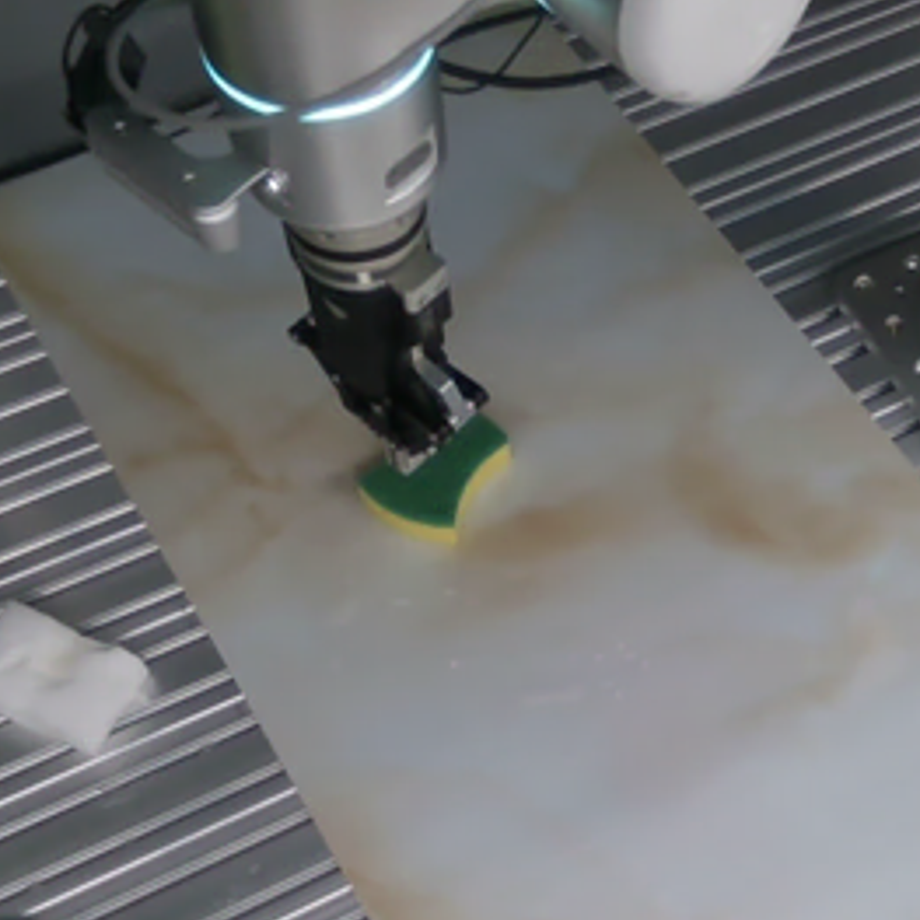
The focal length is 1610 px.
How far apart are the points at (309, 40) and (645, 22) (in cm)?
13.7
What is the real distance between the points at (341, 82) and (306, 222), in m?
0.09
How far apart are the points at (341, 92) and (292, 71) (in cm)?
2.3
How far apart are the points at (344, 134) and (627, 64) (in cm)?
13.7
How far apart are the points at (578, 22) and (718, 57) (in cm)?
5.9
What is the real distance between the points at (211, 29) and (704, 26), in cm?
20.4
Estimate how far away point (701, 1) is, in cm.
61.3
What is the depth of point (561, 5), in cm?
65.2
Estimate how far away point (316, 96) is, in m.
0.67
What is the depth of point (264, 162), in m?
0.72
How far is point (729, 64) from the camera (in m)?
0.65
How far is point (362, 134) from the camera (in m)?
0.70
